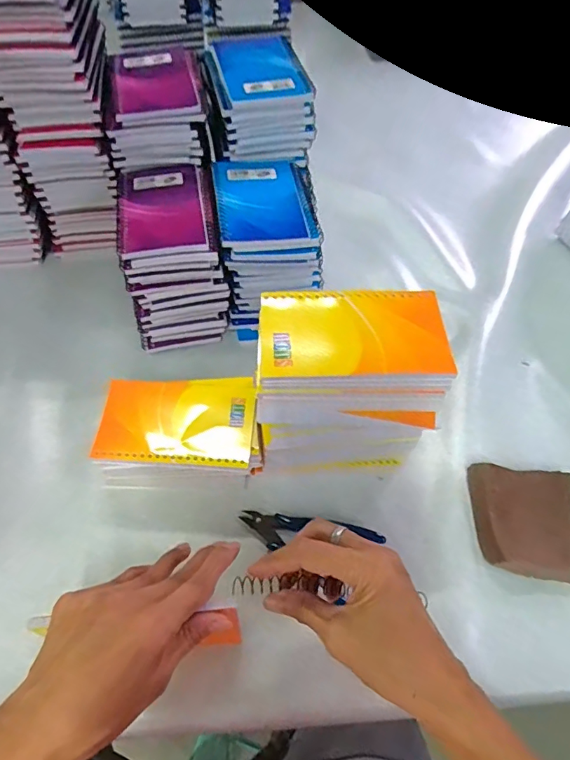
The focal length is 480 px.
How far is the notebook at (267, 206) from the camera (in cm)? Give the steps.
Opposite edges: (216, 206), (314, 207)
Real span ≈ 9.8 cm
Apparent span = sqrt((314 - 216)^2 + (207 - 206)^2) = 98 px
Depth = focal length * real span / apparent span = 480 * 9.8 / 98 = 48.0 cm
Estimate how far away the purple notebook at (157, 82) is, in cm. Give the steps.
Opposite edges: (110, 87), (201, 87)
Real span ≈ 9.4 cm
Apparent span = 201 - 110 = 91 px
Depth = focal length * real span / apparent span = 480 * 9.4 / 91 = 49.6 cm
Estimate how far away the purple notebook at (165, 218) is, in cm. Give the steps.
Opposite edges: (117, 215), (214, 215)
Real span ≈ 9.6 cm
Apparent span = 214 - 117 = 97 px
Depth = focal length * real span / apparent span = 480 * 9.6 / 97 = 47.5 cm
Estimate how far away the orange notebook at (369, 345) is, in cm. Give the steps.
Opposite edges: (257, 346), (451, 348)
Real span ≈ 13.9 cm
Apparent span = sqrt((451 - 257)^2 + (348 - 346)^2) = 194 px
Depth = focal length * real span / apparent span = 480 * 13.9 / 194 = 34.4 cm
